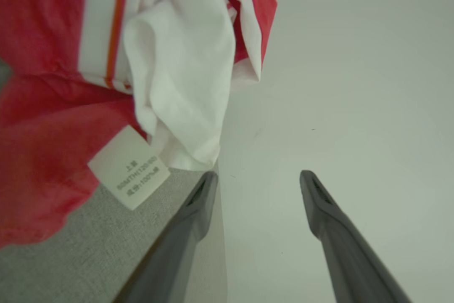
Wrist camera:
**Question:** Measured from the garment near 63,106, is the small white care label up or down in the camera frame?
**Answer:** down

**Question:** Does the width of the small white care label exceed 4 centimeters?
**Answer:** no

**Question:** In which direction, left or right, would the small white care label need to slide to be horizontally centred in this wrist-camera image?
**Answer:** right

